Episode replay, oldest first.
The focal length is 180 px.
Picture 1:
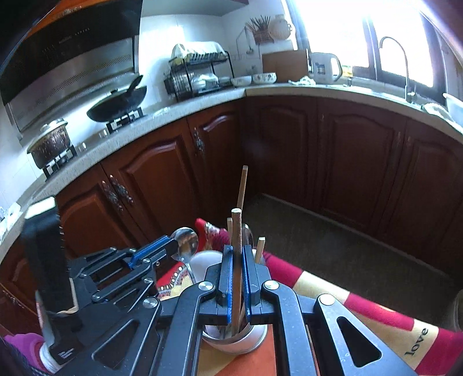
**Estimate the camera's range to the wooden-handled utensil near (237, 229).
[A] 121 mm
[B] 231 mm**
A

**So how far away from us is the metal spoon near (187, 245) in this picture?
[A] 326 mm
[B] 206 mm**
B

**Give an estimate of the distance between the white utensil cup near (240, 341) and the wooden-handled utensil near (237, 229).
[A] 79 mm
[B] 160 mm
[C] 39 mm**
B

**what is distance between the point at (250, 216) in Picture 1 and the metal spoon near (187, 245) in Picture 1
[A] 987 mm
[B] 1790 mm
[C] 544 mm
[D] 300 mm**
A

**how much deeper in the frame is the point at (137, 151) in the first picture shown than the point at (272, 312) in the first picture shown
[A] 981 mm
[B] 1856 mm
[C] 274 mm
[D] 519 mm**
D

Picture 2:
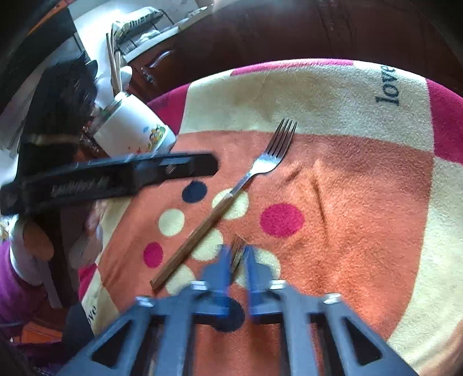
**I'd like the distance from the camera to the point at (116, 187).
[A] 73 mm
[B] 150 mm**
A

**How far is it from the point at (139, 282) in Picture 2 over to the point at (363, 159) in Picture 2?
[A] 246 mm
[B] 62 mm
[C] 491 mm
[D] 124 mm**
A

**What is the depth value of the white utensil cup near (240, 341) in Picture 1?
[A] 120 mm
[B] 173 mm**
B

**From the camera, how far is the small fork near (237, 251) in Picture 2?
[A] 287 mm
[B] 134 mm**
B

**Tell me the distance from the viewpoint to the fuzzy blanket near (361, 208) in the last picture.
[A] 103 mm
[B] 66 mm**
A

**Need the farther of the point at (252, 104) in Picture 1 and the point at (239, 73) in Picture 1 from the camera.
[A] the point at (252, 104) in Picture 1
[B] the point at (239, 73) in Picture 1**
B

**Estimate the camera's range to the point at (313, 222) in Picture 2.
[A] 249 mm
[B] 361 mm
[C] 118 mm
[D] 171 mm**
C

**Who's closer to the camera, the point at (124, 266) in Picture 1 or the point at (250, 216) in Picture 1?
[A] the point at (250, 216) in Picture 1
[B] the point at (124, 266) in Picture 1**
B

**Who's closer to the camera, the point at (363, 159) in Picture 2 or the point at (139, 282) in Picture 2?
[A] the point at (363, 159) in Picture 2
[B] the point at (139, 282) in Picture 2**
A

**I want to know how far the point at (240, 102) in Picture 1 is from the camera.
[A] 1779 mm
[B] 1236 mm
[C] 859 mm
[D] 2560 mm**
C

